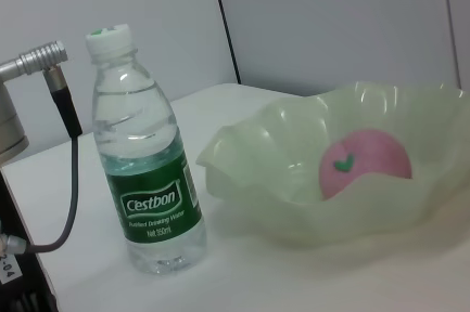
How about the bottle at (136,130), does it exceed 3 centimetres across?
Yes.

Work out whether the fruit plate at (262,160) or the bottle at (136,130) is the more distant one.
fruit plate

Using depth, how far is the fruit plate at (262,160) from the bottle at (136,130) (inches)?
6.1

